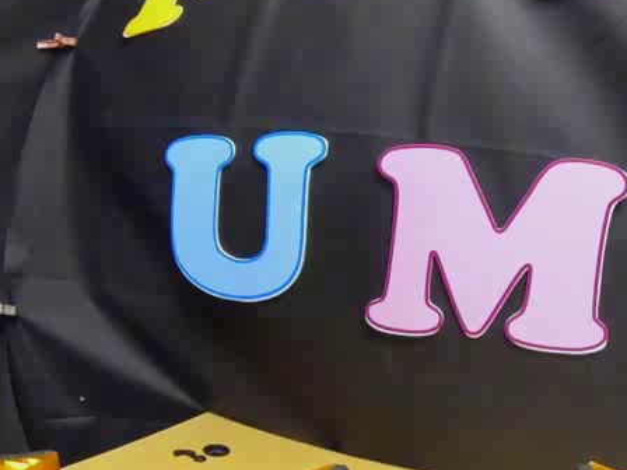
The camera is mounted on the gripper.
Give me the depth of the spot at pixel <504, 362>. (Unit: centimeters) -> About 58.9 cm.
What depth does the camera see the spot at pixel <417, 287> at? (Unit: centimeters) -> About 64.2 cm.
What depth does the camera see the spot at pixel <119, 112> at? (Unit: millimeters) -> About 925 mm.
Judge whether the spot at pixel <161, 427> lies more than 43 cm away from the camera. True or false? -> True.
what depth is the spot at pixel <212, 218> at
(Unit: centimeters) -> About 80.9 cm.
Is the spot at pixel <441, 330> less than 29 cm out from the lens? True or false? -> False.
